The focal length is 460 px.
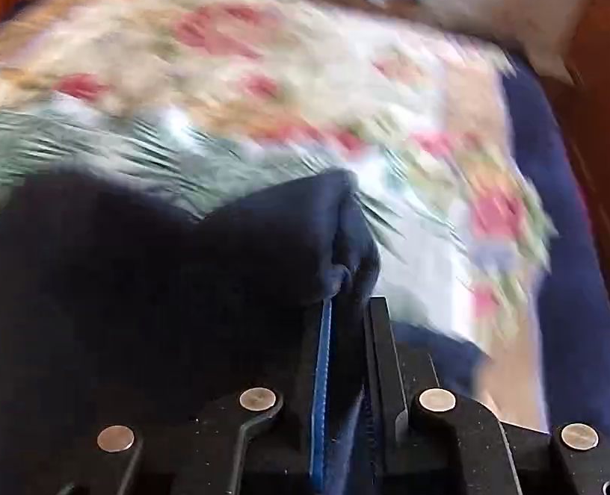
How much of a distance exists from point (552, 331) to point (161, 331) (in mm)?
510

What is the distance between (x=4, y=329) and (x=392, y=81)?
876 mm

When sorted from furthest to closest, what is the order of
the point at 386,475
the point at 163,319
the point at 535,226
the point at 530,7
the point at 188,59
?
the point at 530,7, the point at 188,59, the point at 535,226, the point at 163,319, the point at 386,475

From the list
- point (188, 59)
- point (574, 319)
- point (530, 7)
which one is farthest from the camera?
point (530, 7)

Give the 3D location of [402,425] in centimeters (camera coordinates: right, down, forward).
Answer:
(1.6, 3.2, 7.6)

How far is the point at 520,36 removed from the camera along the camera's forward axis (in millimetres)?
1646

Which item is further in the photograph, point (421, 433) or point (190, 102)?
point (190, 102)

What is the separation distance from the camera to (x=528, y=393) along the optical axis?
456 millimetres

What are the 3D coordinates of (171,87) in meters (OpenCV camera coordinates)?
(-0.240, -0.275, 0.760)

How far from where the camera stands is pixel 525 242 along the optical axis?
62.2cm

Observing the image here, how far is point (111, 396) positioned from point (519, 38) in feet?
6.609

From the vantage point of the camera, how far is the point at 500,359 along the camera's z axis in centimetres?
48.4

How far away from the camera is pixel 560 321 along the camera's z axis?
1.733ft

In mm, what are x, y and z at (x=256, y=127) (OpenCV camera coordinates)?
(-78, -188, 712)

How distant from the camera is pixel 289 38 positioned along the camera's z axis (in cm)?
97.0

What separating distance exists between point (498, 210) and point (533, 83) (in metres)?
0.592

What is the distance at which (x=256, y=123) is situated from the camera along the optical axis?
719mm

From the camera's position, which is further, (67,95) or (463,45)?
(463,45)

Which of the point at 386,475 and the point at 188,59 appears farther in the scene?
the point at 188,59

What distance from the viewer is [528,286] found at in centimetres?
56.2

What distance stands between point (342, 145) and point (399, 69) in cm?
35.6

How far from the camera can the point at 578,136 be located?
1494mm

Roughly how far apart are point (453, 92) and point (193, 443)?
966mm
